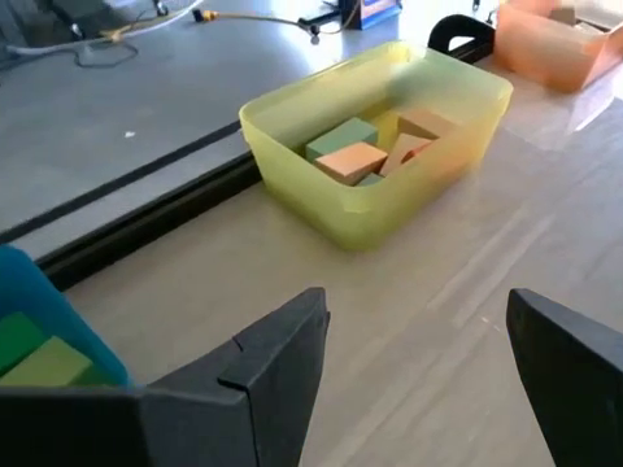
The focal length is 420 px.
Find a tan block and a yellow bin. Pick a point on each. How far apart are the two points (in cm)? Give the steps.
Tan block: at (357, 160), depth ≈ 32.8 cm
Yellow bin: at (400, 77), depth ≈ 39.7 cm
Difference in the image plane ≈ 10.0 cm
Depth difference = 39.7 - 32.8 = 6.9 cm
Total distance = sqrt(difference in the image plane^2 + depth difference^2) = sqrt(10.0^2 + 6.9^2) = 12.1 cm
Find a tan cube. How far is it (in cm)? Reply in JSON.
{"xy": [423, 123], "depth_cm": 38.0}
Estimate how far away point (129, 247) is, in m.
0.288
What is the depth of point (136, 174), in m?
1.628
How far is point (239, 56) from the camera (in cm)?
233.1
